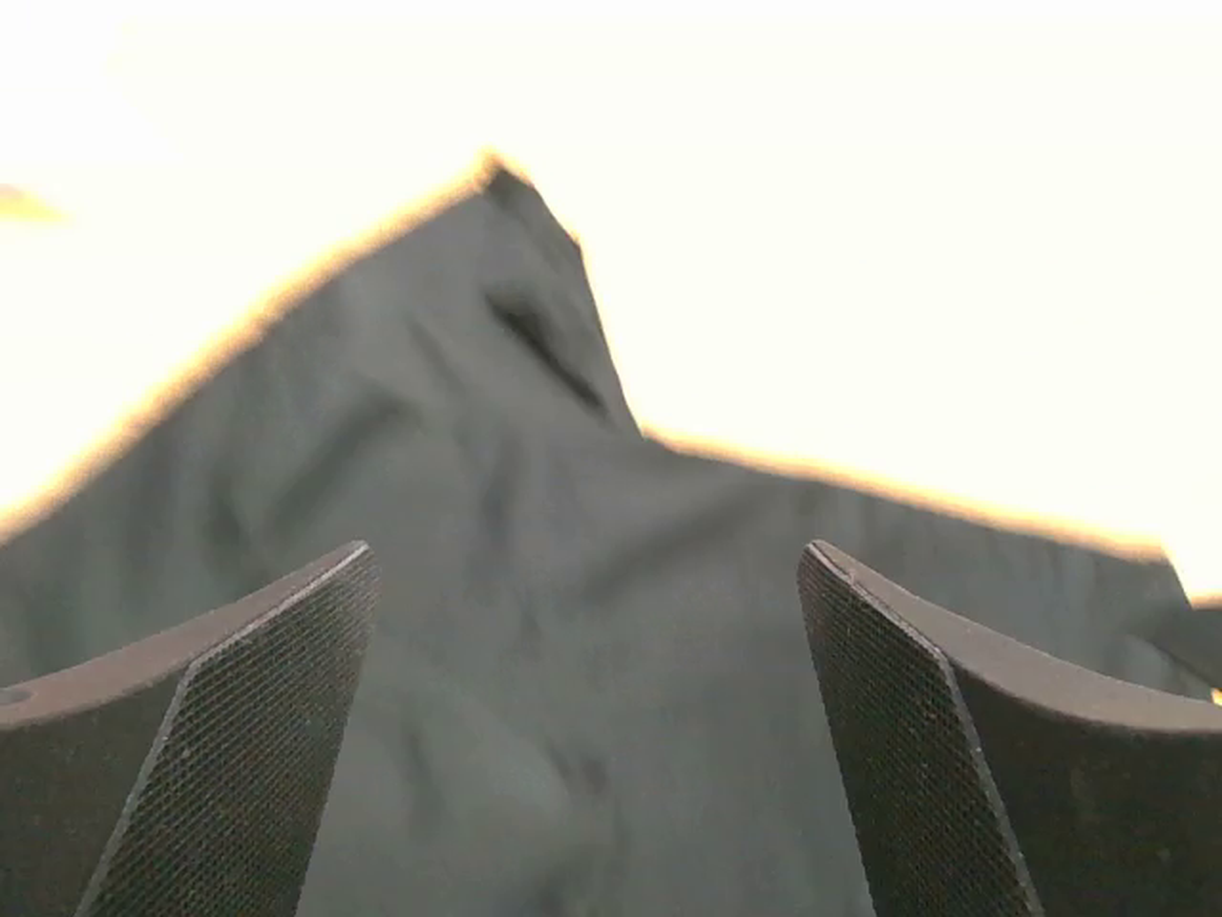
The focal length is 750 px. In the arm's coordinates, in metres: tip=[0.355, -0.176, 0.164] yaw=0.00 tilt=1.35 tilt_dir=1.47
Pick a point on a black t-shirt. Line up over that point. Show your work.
Black t-shirt: pixel (587, 726)
Going straight down, the gripper lands at: (433, 684)
Offset right in the picture: about 0.061 m
Offset up in the picture: about -0.012 m
Picture right, in the arm's axes = (cos(yaw), sin(yaw)) = (cos(0.00), sin(0.00)) = (1.000, 0.000)
Picture up, in the arm's axes = (-sin(yaw), cos(yaw)) = (0.000, 1.000)
Move = offset right * picture right + offset up * picture up = 0.061 * (1.000, 0.000) + (-0.012) * (0.000, 1.000) = (0.061, -0.012) m
New position = tip + move = (0.355, -0.176) + (0.061, -0.012) = (0.416, -0.188) m
Length of the move = sqrt(0.061^2 + (-0.012)^2) = 0.062 m
Lined up before moving (within 0.02 m)? 0.062 >= 0.02, so no
